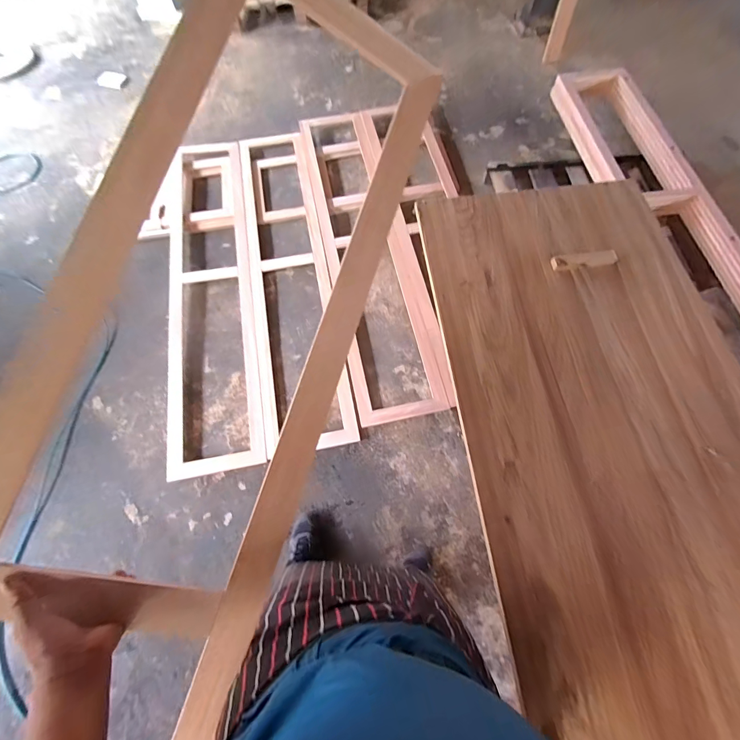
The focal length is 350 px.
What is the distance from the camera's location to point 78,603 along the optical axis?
425 millimetres

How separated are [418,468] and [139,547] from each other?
1.087m

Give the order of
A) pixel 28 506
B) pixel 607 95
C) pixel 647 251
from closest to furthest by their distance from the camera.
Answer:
pixel 647 251 < pixel 28 506 < pixel 607 95

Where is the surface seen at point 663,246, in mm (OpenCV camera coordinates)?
(595, -251, 700)

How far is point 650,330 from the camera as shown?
2.086ft

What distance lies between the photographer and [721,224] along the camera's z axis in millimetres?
1495

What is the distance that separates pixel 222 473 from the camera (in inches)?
54.90

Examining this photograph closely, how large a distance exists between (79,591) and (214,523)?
974mm

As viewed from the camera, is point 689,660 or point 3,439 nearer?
point 3,439

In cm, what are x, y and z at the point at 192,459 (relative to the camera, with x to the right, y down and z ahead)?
(-71.6, 35.9, 139.1)

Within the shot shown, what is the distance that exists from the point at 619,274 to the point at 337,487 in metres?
1.140

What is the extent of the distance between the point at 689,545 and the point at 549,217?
25.04 inches

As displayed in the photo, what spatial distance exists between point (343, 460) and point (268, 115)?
7.292ft

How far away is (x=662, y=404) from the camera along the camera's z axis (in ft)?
1.918

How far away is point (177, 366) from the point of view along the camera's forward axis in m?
1.564

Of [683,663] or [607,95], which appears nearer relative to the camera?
[683,663]

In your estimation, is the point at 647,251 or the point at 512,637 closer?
the point at 512,637

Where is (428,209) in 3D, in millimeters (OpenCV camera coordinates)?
(127, -349, 753)

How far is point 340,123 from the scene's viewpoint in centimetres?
220.0

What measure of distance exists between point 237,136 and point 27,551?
2.361 meters

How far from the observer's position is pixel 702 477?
537 millimetres

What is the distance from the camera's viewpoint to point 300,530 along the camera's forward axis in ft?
4.169

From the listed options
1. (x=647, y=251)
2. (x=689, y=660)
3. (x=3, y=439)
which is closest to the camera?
(x=3, y=439)
